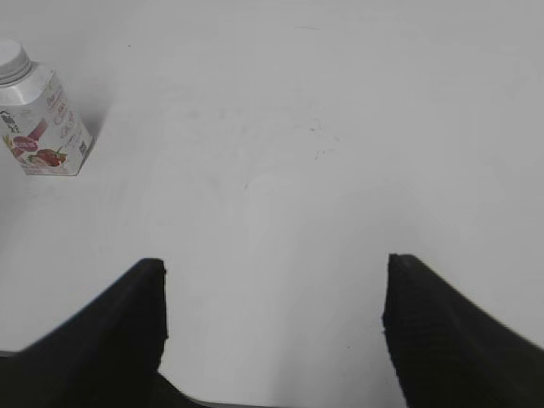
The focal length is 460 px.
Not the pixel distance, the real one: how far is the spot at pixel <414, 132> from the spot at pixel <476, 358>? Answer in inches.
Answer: 16.0 inches.
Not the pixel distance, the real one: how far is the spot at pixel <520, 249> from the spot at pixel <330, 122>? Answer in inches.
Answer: 8.3 inches.
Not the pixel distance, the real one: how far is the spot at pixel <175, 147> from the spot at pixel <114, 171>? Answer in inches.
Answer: 2.5 inches.
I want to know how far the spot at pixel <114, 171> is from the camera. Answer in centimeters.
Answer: 45.3 centimeters.
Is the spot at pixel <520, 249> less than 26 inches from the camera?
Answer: Yes.
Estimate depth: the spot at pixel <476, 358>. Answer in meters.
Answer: 0.074 meters.
